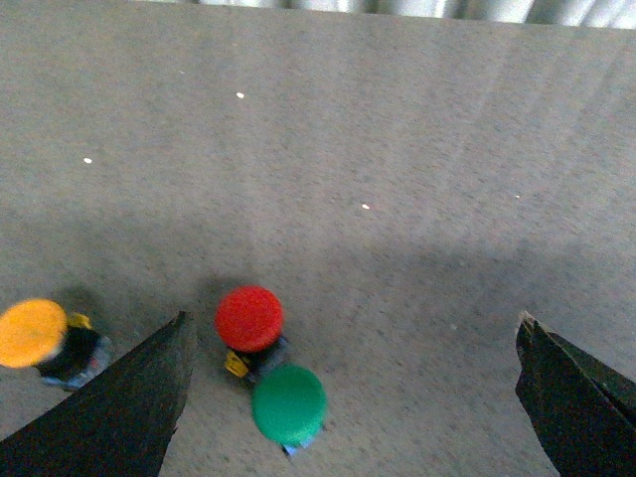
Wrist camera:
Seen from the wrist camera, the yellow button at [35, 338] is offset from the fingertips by 6 inches to the left.
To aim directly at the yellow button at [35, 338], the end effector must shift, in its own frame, down.
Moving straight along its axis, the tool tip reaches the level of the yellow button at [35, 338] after 3 inches.
